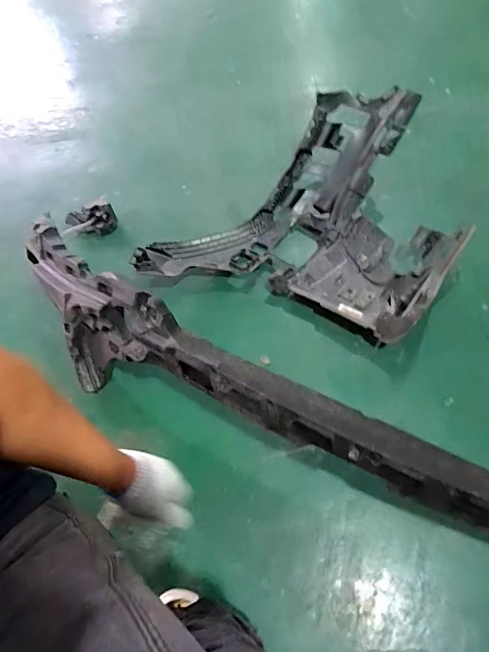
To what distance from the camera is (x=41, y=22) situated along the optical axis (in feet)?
4.682

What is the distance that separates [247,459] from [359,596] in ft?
0.920

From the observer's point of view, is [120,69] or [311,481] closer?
[311,481]

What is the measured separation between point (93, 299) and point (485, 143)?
1.018 metres

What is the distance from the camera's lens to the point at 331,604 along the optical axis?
0.625m

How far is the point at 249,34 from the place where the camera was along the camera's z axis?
132.2 centimetres

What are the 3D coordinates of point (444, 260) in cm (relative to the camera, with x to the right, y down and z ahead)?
(40.6, -13.0, 84.3)

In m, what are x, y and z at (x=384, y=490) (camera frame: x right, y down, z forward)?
(0.243, 0.286, 0.694)

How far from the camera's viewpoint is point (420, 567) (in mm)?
635

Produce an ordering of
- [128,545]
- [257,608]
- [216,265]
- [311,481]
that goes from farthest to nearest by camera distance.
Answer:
[216,265] → [311,481] → [257,608] → [128,545]

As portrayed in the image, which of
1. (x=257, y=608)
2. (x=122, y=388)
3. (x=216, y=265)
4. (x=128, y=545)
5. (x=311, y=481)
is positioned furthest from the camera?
(x=216, y=265)

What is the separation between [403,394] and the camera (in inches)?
30.09

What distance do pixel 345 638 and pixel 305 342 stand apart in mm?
505

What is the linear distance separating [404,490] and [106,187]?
0.943m

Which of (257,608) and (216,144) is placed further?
(216,144)

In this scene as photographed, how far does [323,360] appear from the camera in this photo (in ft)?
2.646

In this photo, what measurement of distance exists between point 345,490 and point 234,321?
1.306ft

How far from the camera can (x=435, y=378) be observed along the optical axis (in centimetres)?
78.2

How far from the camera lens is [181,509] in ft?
1.853

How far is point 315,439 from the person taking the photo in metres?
0.575

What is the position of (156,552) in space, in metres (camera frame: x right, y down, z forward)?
(-0.126, 0.322, 0.567)

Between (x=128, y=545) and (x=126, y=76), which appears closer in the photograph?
(x=128, y=545)

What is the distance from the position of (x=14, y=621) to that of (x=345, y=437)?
1.268 ft
